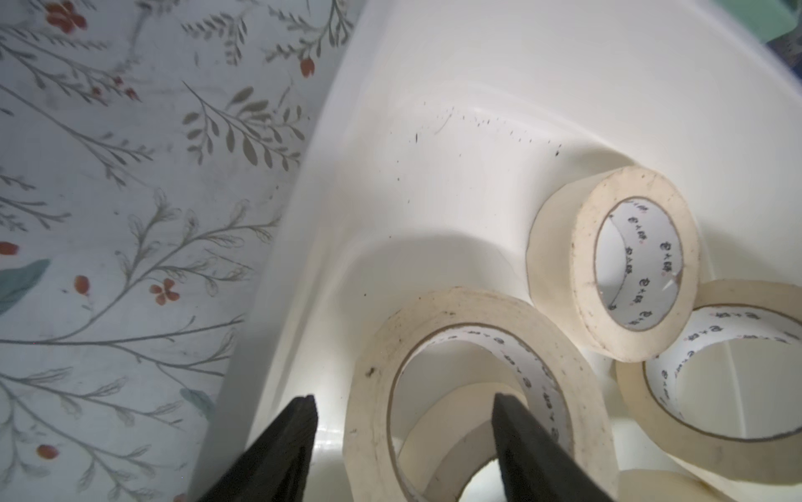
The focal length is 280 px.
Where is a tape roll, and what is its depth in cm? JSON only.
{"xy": [569, 264], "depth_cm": 16.5}
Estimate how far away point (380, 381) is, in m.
0.13
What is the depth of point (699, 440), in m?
0.16
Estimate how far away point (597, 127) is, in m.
0.19
